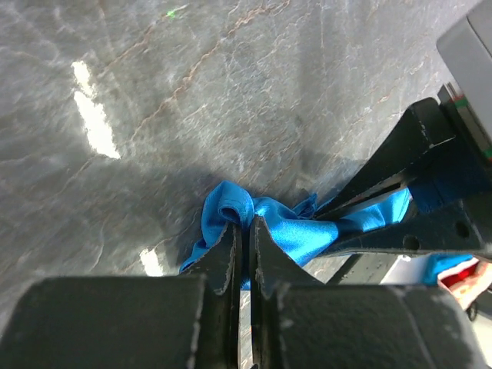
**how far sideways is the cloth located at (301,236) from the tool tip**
Right by 3.0 centimeters.

